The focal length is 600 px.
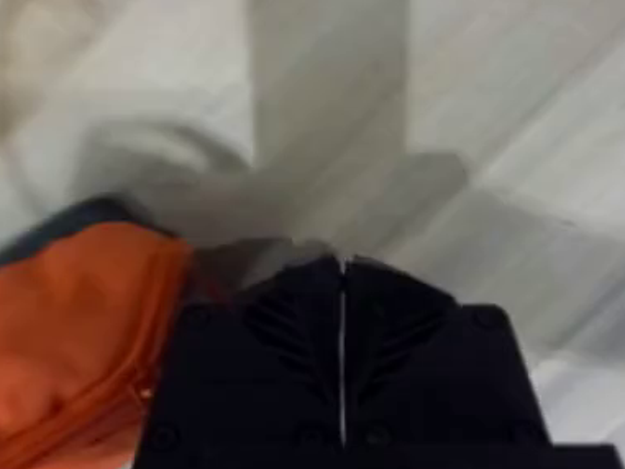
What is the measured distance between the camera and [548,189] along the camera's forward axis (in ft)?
0.796

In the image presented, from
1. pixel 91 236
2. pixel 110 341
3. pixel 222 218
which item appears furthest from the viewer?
pixel 222 218

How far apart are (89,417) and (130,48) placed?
12.7cm

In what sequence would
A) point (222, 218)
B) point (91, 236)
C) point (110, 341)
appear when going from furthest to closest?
point (222, 218)
point (91, 236)
point (110, 341)

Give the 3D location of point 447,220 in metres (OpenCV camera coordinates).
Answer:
(0.055, -0.006, 0.244)

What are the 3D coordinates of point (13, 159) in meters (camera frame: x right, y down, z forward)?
(-0.111, -0.028, 0.227)

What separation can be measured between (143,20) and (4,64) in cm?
5.2

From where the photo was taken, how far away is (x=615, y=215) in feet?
0.813

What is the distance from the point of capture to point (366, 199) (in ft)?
0.787

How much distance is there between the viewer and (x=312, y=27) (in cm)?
21.9

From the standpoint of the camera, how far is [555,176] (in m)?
0.241

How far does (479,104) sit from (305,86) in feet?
0.223

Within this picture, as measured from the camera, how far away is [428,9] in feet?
0.718

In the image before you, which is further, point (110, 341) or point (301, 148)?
point (301, 148)

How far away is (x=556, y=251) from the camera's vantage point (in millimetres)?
251

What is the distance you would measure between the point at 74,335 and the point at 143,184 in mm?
73

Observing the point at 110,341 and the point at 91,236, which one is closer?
the point at 110,341

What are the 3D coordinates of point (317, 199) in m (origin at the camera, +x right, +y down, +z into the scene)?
(0.002, -0.014, 0.239)

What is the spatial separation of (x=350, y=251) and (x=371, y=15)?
0.301 ft

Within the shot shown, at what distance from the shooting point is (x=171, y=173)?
23.2 cm

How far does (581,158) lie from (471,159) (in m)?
0.046

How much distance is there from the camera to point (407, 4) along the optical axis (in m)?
0.218

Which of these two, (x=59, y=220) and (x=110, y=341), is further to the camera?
(x=59, y=220)
